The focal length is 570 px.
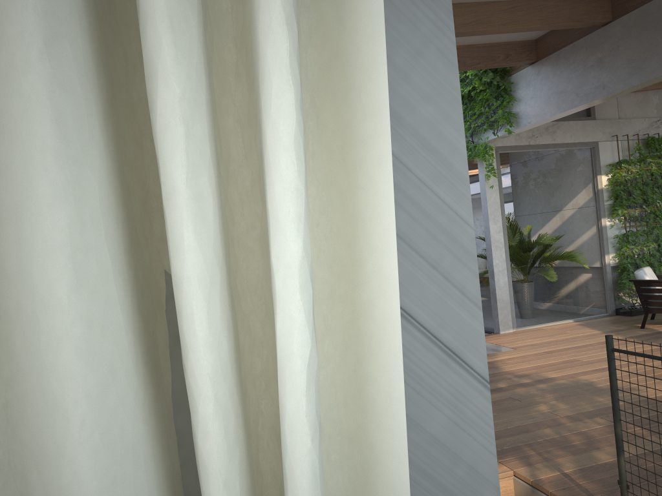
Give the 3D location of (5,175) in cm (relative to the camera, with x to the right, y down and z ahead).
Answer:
(-29, -6, 50)

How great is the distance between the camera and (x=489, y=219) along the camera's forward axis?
810 cm

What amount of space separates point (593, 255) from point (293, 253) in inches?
356

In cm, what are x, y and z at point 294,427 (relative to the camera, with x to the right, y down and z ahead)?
(-4, 17, 55)

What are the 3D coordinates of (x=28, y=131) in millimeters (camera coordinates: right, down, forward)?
(-254, -98, 480)

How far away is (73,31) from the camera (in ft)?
1.64

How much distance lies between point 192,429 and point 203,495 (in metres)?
0.06

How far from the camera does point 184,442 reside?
674mm

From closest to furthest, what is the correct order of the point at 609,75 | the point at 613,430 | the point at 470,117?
the point at 613,430 → the point at 609,75 → the point at 470,117

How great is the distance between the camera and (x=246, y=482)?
1.91 feet

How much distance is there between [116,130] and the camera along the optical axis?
0.60m

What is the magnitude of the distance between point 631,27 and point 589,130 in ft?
11.1

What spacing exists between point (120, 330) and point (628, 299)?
9.67 m

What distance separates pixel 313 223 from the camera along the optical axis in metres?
0.66

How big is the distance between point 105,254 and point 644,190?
953 cm

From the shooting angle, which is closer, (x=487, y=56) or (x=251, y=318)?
(x=251, y=318)

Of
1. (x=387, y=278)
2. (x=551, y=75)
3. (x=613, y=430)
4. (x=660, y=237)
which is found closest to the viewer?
(x=387, y=278)

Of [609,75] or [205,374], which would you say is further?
[609,75]

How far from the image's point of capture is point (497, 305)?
26.6ft

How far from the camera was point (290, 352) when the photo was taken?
549mm

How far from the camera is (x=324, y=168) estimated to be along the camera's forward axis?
0.66m

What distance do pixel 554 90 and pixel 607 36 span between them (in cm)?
90

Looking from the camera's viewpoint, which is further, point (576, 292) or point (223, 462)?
point (576, 292)
